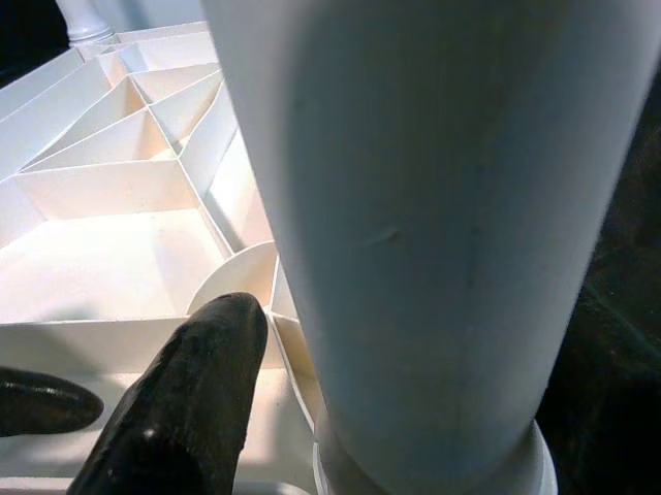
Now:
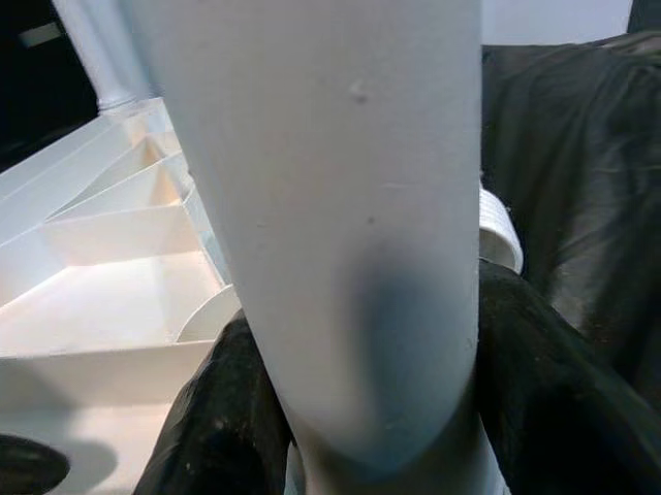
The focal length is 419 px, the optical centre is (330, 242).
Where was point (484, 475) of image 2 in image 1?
out of view
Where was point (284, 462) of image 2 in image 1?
on the gripper
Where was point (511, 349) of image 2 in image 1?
on the gripper
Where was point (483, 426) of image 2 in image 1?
on the gripper
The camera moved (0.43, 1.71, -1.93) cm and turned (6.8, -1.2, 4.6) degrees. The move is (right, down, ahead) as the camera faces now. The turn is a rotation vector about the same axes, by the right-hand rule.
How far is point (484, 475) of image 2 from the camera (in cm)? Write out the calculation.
Match in image 1: out of view, so can't triangulate
Estimated depth ≈ 7.2 cm
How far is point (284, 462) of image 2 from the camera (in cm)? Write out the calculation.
Match in image 1: it moves with the camera, so can't triangulate
Estimated depth ≈ 6.5 cm
